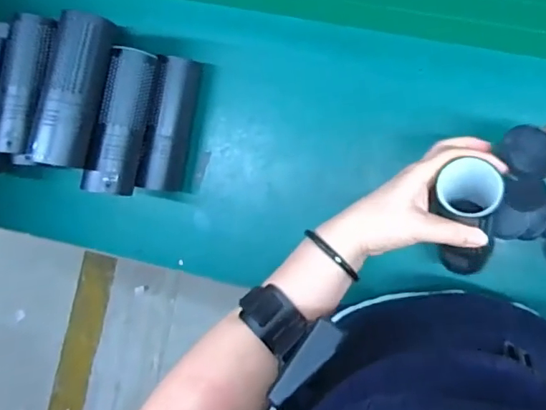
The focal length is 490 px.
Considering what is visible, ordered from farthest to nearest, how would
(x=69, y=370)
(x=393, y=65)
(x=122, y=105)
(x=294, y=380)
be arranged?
(x=69, y=370)
(x=393, y=65)
(x=122, y=105)
(x=294, y=380)

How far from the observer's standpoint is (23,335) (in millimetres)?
1616

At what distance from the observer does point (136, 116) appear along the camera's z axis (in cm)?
58.2

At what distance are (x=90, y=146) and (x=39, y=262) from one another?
1.14 meters

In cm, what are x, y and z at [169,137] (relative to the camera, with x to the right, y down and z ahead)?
(-12.2, -8.6, 61.4)

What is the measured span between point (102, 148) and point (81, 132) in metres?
0.03

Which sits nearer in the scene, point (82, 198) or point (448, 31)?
point (448, 31)

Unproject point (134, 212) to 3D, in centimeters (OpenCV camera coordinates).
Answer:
(-17.7, 0.5, 68.4)

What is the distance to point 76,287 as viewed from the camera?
5.282ft

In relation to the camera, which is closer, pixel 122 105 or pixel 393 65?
pixel 122 105

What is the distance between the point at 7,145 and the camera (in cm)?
60.0

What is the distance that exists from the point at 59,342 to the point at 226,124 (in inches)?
48.35

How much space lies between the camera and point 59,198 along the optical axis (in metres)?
0.71

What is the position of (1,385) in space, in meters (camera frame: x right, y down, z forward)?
(-0.766, 0.504, 1.631)

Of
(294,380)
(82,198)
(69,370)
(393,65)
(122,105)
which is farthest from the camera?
(69,370)

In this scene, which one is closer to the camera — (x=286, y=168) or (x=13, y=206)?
(x=286, y=168)

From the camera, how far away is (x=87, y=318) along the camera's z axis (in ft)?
5.03

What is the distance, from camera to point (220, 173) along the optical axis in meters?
0.64

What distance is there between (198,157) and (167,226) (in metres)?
0.10

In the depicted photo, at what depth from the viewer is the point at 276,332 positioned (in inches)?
15.19

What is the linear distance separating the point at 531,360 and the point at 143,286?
4.121ft

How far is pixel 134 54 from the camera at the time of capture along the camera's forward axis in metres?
0.57

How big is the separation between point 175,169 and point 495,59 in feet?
1.43
